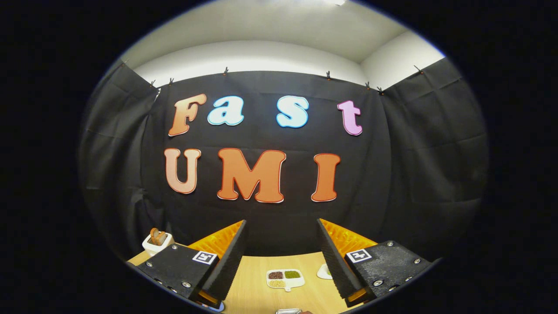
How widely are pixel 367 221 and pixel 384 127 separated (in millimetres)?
770

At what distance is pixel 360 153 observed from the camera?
2.634 ft

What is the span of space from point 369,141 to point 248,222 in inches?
36.80

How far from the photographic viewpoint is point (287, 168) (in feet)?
2.450

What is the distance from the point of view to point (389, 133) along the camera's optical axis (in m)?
0.822

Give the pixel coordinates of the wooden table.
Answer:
(253, 292)

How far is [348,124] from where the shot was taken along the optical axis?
2.682 ft

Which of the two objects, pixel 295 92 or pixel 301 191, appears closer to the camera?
pixel 301 191

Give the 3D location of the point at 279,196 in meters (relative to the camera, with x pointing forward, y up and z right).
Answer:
(0.726, -0.198, -0.016)

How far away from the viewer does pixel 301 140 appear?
30.39 inches

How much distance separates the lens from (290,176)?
2.438 ft

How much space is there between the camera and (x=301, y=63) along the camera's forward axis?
104.2 centimetres

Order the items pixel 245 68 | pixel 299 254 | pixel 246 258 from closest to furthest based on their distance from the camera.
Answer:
pixel 246 258
pixel 299 254
pixel 245 68

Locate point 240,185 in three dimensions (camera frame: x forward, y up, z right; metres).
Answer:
(0.712, -0.135, -0.220)

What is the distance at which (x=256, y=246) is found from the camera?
67.7 cm

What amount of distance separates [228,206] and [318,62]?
5.420ft

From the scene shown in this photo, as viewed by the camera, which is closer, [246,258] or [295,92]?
[246,258]

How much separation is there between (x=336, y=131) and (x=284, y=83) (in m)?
0.495
